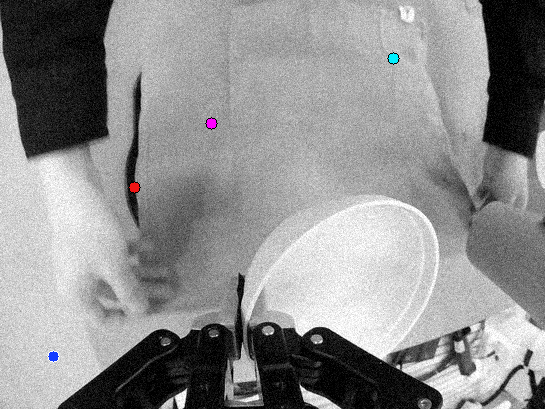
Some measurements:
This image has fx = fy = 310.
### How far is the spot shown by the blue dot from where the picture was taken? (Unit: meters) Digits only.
0.376

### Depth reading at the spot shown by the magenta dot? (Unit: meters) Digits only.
0.361

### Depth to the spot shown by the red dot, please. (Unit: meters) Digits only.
0.344

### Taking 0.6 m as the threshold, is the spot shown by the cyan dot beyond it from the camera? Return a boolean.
False

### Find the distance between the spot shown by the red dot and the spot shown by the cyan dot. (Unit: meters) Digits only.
0.385

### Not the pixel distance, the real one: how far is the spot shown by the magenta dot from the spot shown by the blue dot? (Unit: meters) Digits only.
0.438

